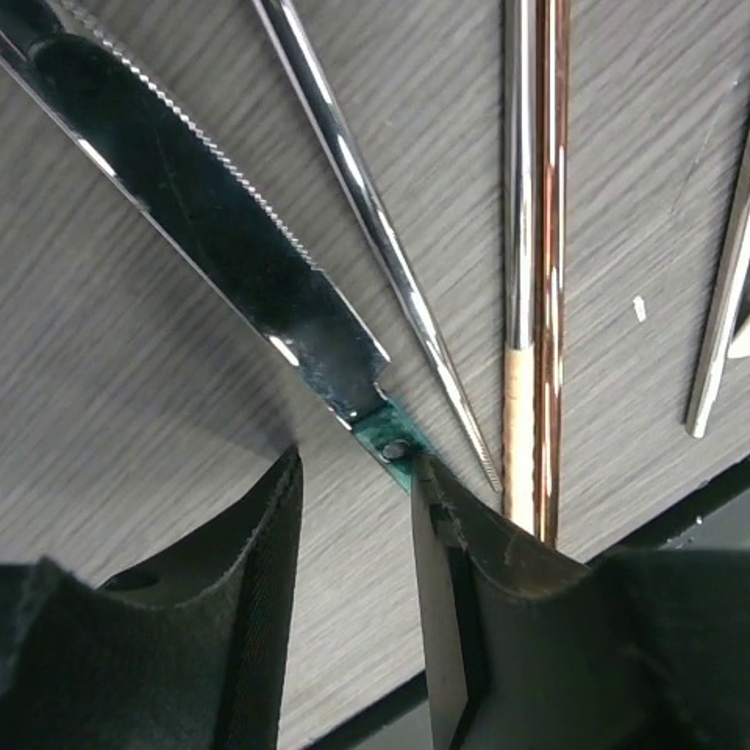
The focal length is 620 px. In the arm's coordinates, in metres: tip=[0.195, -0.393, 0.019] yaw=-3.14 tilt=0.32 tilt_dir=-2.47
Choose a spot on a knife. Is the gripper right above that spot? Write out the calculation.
Knife: pixel (89, 85)
Where the gripper would land: (359, 448)
Offset right in the picture ≈ -0.040 m
Offset up in the picture ≈ 0.085 m
Picture right, in the arm's axes = (cos(yaw), sin(yaw)) = (cos(-3.14), sin(-3.14)) = (-1.000, -0.002)
Picture up, in the arm's axes = (-sin(yaw), cos(yaw)) = (0.002, -1.000)
Move = offset right · picture right + offset up · picture up = -0.040 · (-1.000, -0.002) + 0.085 · (0.002, -1.000) = (0.040, -0.085) m
New position = tip + move = (0.195, -0.393) + (0.040, -0.085) = (0.235, -0.478) m
Distance to move = √(0.040² + (-0.085)²) = 0.094 m
Lined up (within 0.02 m)? 0.094 ≥ 0.02, so no
